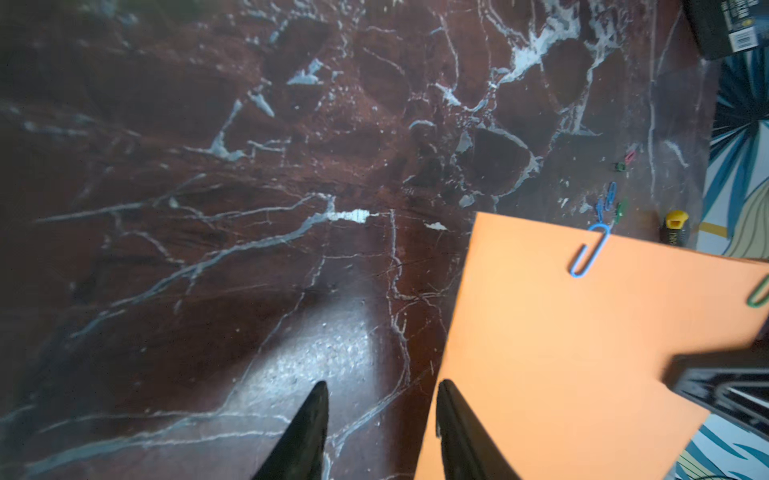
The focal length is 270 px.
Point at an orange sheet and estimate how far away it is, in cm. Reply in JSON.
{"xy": [562, 347], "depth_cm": 11.9}
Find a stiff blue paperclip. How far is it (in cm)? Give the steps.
Position in the image: (612, 185)
Endpoints: (608, 211), (614, 182)
Apparent size = √((614 - 608)² + (211 - 182)²) = 30 px
Actual size ≈ 2.9 cm
Distance = focal length · actual size / apparent size = 270 · 2.9 / 30 = 26.1 cm
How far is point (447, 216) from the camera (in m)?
0.157
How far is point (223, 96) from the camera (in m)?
0.095
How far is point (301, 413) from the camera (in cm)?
7.7
